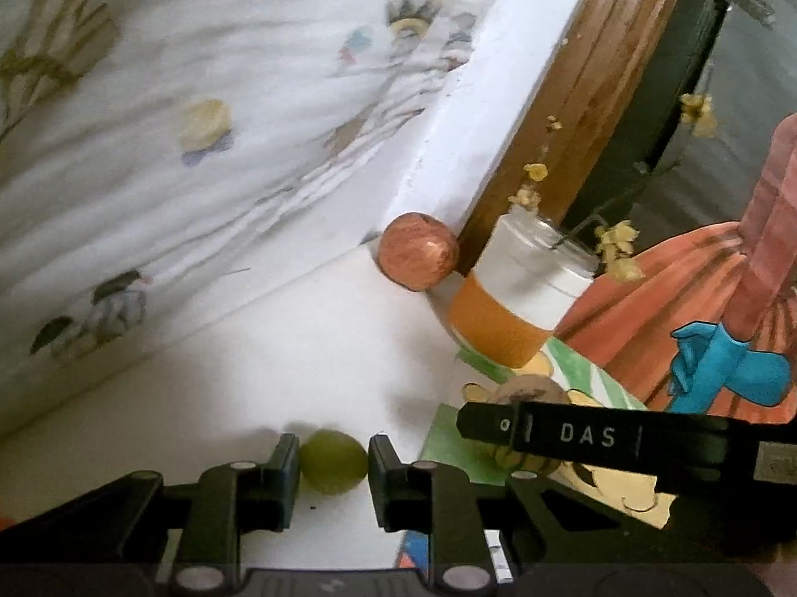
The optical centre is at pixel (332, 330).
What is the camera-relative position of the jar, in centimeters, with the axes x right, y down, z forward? (12.4, -2.6, 29.1)
